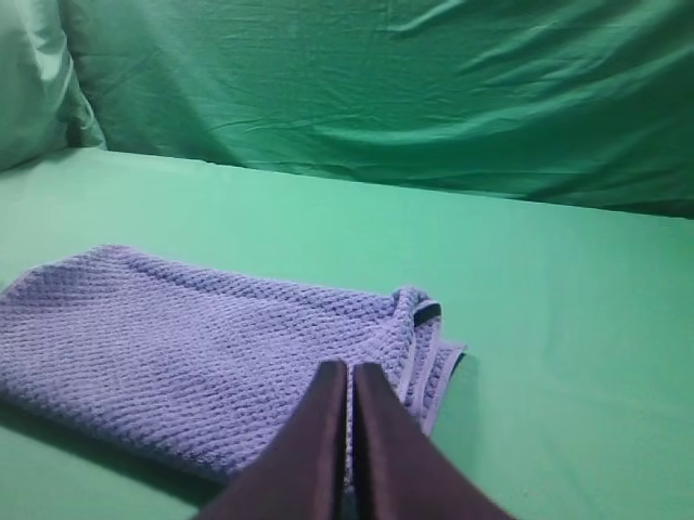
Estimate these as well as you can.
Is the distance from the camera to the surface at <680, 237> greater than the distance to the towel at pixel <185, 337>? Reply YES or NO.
YES
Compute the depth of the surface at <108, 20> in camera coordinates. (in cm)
102.7 cm, roughly.
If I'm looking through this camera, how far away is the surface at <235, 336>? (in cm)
It's roughly 52.4 cm from the lens.
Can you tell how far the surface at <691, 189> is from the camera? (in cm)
The depth is 74.9 cm.
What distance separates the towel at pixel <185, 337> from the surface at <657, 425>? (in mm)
Straight line: 347 mm.
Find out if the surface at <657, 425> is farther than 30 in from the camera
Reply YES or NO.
NO
